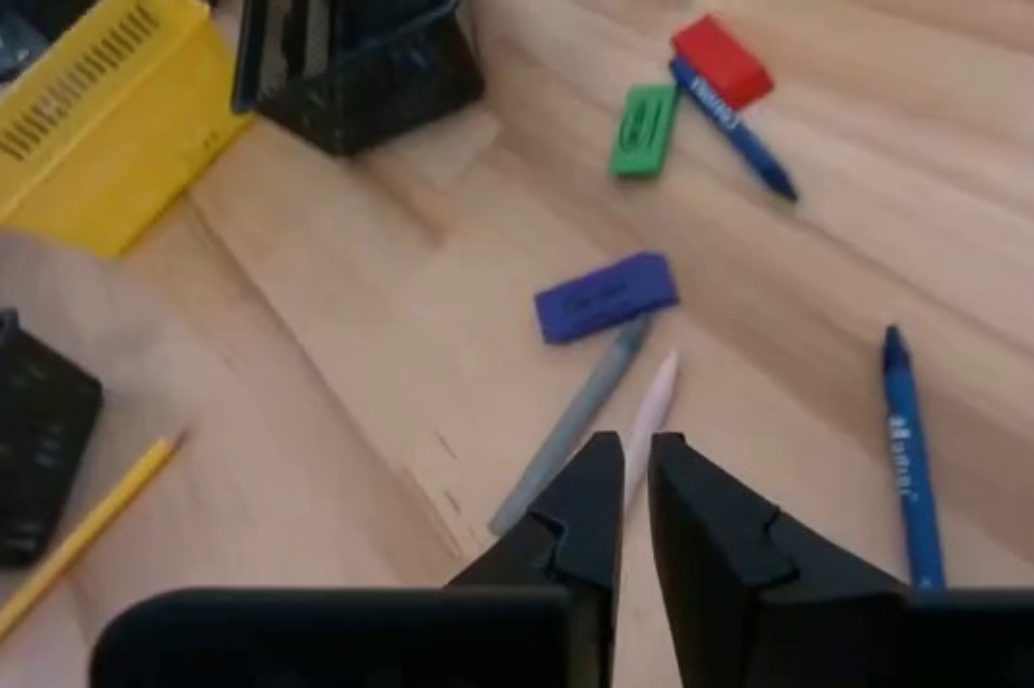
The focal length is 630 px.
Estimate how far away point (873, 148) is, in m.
0.218
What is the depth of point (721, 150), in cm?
24.0
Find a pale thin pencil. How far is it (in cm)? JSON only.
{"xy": [114, 502], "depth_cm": 26.6}
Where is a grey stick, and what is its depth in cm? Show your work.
Position in the image: (571, 423)
Edge pixels: (498, 536), (649, 313)
Span in pixels = sqrt((649 - 498)**2 + (536 - 313)**2) = 269 px
Physical span ~ 9.0 cm
Distance from the camera = focal length * physical span / span in pixels = 630 * 9.0 / 269 = 21.1 cm
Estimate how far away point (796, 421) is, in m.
0.188
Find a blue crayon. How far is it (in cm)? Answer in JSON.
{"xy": [694, 85], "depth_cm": 25.1}
